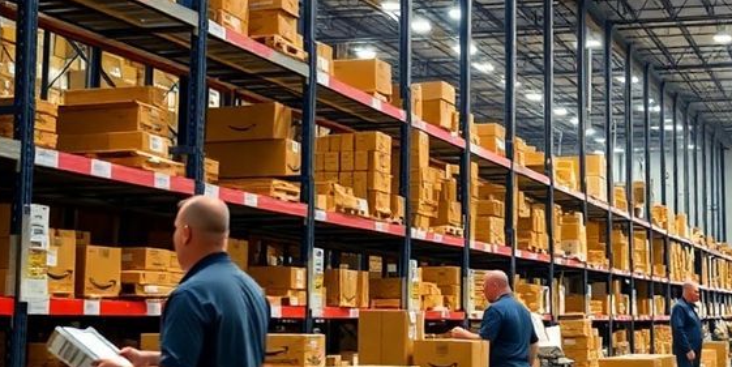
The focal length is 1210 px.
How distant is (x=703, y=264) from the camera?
101 ft

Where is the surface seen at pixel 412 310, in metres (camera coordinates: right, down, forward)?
(0.45, 1.20, 11.56)

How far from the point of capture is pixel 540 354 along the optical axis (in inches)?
568

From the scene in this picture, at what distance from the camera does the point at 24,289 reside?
6498 millimetres

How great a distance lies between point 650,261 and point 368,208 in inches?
554

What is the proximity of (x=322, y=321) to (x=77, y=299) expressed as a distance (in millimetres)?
5119

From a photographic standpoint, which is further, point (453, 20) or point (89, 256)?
point (453, 20)

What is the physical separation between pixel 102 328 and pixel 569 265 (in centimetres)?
939

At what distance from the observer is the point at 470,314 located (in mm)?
13272

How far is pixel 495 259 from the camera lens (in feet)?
53.1

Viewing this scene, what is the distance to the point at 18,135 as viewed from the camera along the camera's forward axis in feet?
21.5

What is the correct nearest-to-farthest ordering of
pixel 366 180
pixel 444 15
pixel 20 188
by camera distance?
pixel 20 188 → pixel 366 180 → pixel 444 15

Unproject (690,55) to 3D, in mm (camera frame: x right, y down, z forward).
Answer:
(8270, -3249, 30101)

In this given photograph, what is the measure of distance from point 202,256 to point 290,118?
17.4 ft

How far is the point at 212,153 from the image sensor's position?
9722 mm

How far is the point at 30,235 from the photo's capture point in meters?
6.55

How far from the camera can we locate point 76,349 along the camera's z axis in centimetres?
427

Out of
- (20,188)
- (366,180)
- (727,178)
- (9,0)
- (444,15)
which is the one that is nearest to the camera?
(20,188)

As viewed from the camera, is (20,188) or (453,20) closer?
(20,188)

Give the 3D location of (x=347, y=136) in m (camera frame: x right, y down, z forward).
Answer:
(-0.16, -0.43, 10.98)

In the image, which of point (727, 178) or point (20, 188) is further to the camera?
point (727, 178)

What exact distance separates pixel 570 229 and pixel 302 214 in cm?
898

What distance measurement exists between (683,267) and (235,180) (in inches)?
780
